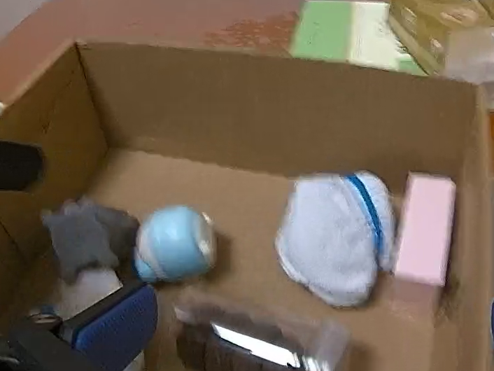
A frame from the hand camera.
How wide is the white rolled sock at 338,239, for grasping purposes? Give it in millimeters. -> 73 millimeters.
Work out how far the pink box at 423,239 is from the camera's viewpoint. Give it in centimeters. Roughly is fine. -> 30 centimeters.
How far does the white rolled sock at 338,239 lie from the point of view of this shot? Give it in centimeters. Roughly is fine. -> 30 centimeters.
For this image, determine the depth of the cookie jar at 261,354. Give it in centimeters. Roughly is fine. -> 24 centimeters.
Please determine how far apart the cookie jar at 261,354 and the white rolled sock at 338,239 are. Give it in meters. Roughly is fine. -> 0.09 meters.
